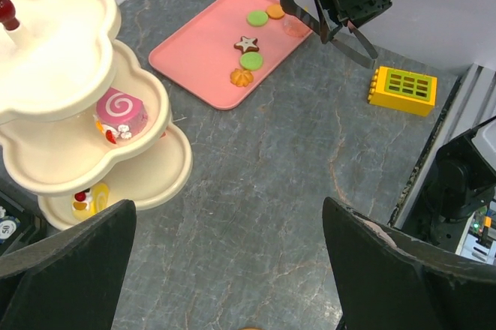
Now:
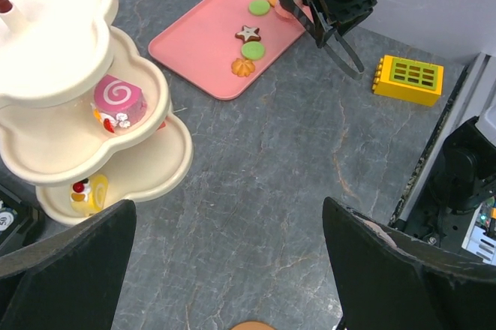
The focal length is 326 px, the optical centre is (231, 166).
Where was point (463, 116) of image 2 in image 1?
[456, 126]
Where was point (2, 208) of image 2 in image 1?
[5, 217]
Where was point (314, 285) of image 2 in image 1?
[311, 292]
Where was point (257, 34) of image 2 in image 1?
[255, 44]
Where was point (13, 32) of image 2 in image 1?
[19, 48]
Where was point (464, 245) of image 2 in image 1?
[457, 252]
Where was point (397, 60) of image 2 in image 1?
[392, 71]
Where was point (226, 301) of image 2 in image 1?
[225, 308]
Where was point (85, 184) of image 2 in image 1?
[87, 193]
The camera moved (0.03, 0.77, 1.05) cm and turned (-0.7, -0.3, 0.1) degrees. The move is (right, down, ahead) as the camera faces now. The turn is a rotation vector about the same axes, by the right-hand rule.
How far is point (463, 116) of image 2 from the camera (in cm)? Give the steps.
Same point in image 1: (456, 126)
Lens distortion: small
Without the rotation = (456, 126) rotated by (0.7, 0.3, -0.1) degrees = (459, 121)
Parallax in y = 121 - 116 = 5 px, too small to triangulate
Depth ≈ 52.8 cm
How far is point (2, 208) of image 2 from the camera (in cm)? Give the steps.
Same point in image 1: (5, 217)
Lens distortion: small
Without the rotation = (5, 217) rotated by (0.7, 0.3, -0.1) degrees = (8, 213)
Parallax in x = 8 - 2 = 6 px, too small to triangulate
Depth ≈ 44.9 cm
